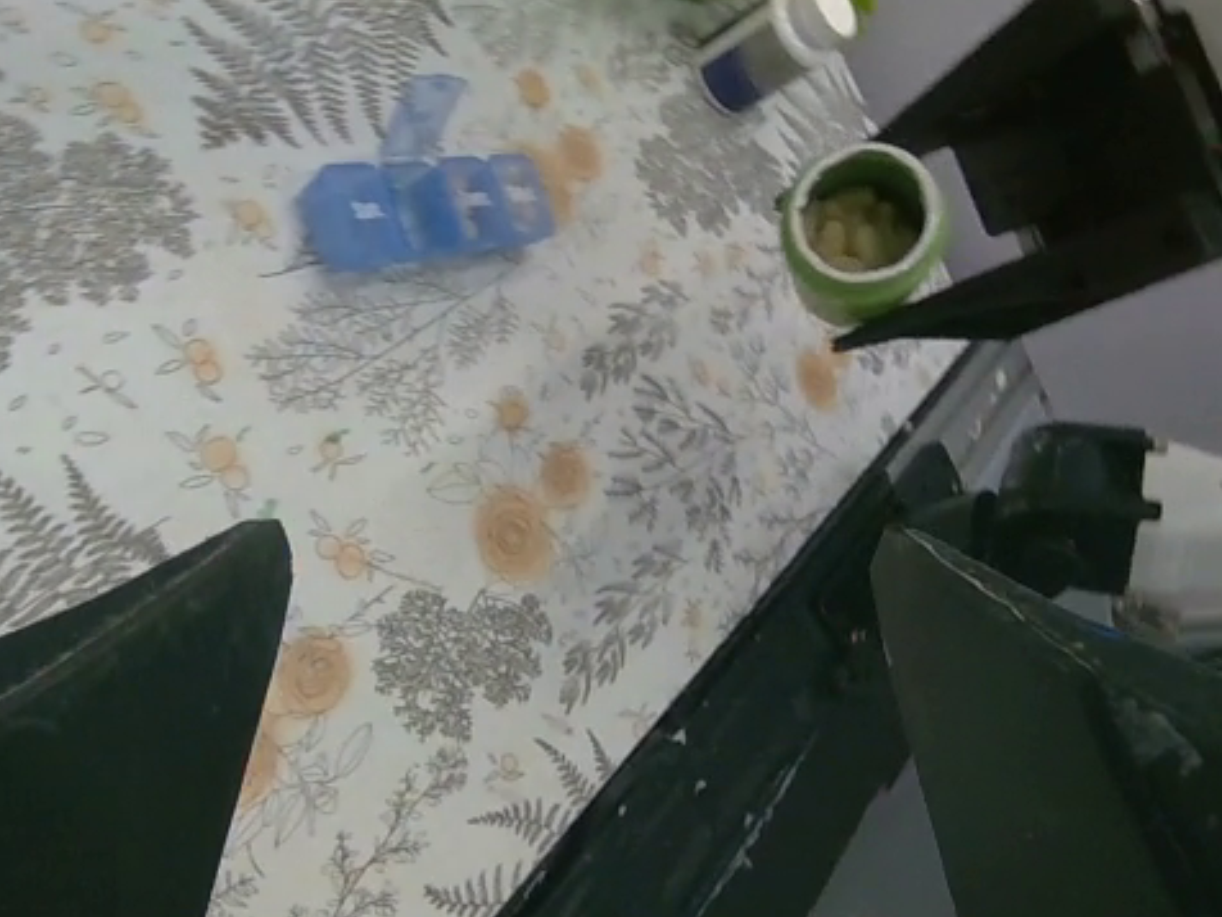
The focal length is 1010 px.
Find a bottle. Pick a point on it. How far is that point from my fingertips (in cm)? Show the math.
Where the fingertips would meet: at (581, 547), depth ≈ 14.9 cm
Bottle: at (784, 37), depth ≈ 55.7 cm
Ahead = object depth - fingertip depth = 55.7 - 14.9 = 40.8 cm
Right of the fingertips ≈ 10.9 cm
Down from the fingertips ≈ -23.3 cm
Straight-line distance = sqrt(ahead^2 + right^2 + down^2) = sqrt(40.8^2 + 10.9^2 + (-23.3)^2) = 48.2 cm
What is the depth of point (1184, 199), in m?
0.288
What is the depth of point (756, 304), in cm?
58.5
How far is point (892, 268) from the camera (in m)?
0.286
